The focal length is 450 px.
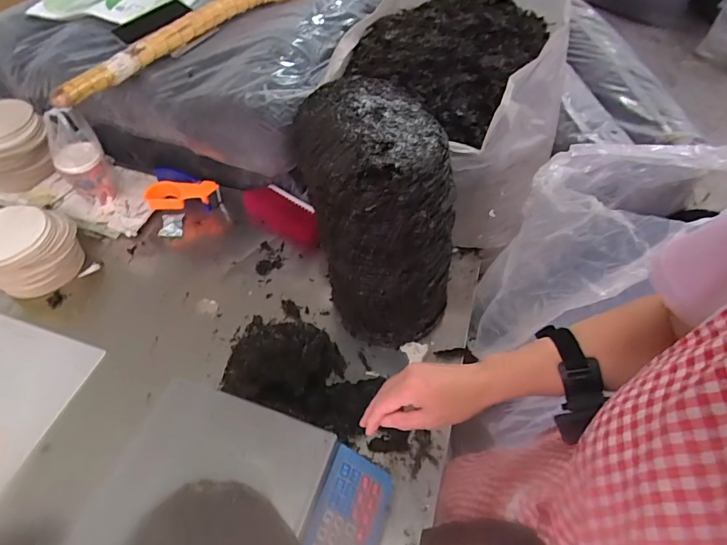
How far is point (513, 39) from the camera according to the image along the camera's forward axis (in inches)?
34.83

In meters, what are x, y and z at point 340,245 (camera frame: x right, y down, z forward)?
(-0.032, -0.039, 0.637)

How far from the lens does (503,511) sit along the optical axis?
418mm

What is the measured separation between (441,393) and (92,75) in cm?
76.6

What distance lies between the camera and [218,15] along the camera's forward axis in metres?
0.880

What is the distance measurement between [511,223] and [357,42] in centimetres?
48.5

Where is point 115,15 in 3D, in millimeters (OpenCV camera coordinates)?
(-519, -538, 926)

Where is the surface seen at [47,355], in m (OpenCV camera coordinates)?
(-0.749, 0.195, 1.078)

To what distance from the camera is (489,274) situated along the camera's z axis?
2.674 feet

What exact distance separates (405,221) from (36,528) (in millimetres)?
649

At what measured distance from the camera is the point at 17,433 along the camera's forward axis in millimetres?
1050

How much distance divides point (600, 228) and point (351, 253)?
32.5 centimetres

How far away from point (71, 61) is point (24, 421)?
0.812 m

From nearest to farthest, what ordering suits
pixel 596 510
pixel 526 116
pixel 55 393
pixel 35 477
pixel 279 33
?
pixel 596 510 < pixel 35 477 < pixel 526 116 < pixel 279 33 < pixel 55 393

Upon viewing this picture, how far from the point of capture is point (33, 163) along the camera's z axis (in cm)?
93.0

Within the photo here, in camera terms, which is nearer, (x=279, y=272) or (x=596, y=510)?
(x=596, y=510)

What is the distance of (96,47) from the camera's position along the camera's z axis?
886 mm

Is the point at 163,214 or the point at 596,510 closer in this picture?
the point at 596,510

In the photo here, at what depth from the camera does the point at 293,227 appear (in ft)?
3.161

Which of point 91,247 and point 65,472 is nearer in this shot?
point 65,472

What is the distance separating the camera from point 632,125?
1.032m

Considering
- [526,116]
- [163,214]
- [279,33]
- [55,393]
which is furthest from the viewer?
[55,393]

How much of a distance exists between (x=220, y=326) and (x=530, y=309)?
543 millimetres
